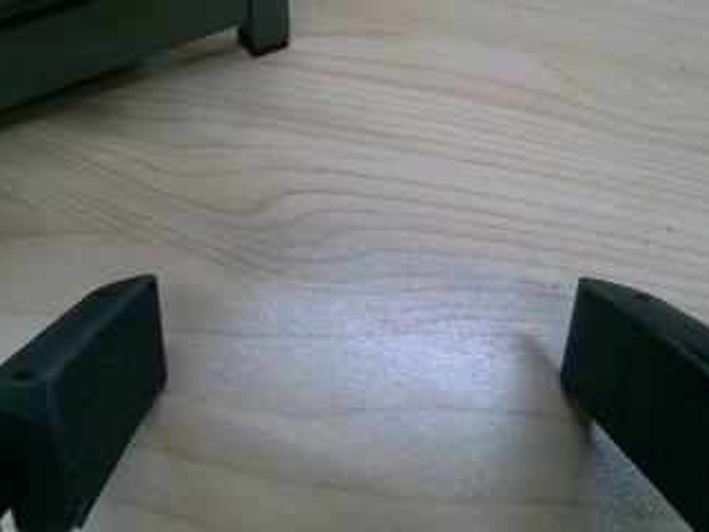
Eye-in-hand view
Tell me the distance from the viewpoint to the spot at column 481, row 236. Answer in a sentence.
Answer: The z-distance from the camera to the spot at column 481, row 236 is 8.5 centimetres.
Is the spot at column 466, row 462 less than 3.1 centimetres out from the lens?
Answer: no
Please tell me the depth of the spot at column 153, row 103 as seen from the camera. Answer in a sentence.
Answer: Measured from the camera, the spot at column 153, row 103 is 9.4 centimetres away.
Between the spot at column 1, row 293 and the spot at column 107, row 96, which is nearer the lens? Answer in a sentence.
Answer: Looking at the spot at column 107, row 96 and the spot at column 1, row 293, what sits nearer the lens is the spot at column 1, row 293.
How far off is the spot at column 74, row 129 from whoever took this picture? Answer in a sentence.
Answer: Along the camera's viewing axis, the spot at column 74, row 129 is 9.0 centimetres out.
